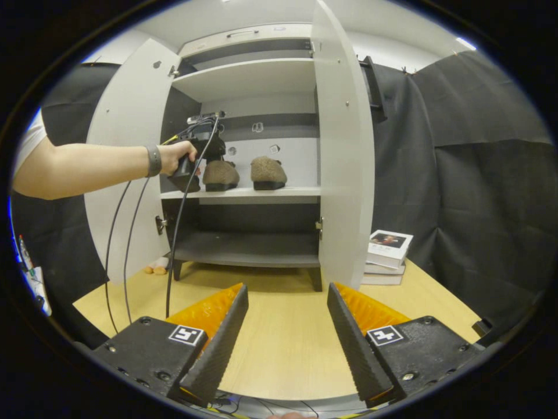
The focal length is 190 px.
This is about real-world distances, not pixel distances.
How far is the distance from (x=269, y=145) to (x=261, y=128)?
84mm

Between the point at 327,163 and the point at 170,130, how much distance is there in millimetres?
517

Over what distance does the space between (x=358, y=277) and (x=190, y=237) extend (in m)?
0.619

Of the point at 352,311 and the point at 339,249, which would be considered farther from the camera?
the point at 339,249

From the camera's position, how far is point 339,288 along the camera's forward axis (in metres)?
0.128

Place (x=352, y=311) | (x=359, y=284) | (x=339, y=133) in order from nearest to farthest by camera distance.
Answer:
(x=352, y=311) → (x=359, y=284) → (x=339, y=133)

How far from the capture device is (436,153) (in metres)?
0.766

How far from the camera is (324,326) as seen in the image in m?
0.324

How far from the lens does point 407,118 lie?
791 millimetres

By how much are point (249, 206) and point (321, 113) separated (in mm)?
478

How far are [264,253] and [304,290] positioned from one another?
16.7 centimetres

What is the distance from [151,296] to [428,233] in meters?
1.409

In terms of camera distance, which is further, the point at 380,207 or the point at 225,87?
the point at 380,207

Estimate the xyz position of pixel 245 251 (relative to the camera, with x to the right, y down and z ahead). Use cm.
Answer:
(-9.7, 13.6, 51.7)

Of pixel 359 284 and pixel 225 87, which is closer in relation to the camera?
pixel 359 284

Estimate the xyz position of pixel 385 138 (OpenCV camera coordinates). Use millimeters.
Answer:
(589, -457, 856)

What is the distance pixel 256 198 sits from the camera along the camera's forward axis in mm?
718

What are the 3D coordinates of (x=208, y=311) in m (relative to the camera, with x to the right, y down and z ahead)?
(-0.046, 0.074, 0.097)

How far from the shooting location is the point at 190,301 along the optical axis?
1.375 ft

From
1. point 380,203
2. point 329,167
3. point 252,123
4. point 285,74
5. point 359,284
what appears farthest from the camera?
point 380,203

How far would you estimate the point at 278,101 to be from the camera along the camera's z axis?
24.95 inches

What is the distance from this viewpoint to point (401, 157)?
2.805ft

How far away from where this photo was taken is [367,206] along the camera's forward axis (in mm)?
178
